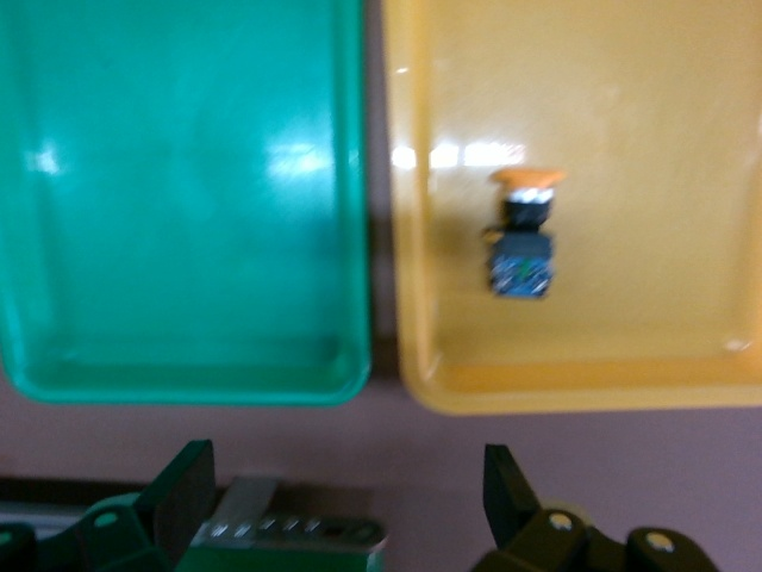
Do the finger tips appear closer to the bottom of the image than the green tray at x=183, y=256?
Yes.
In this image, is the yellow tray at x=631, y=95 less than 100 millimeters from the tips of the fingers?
no
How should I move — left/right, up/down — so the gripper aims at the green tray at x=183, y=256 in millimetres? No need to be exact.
Go 127 millimeters left and 63 millimeters up.
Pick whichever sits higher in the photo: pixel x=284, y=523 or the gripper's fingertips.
The gripper's fingertips are higher in the photo.
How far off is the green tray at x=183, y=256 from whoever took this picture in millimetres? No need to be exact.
It's roughly 319 millimeters from the lens.
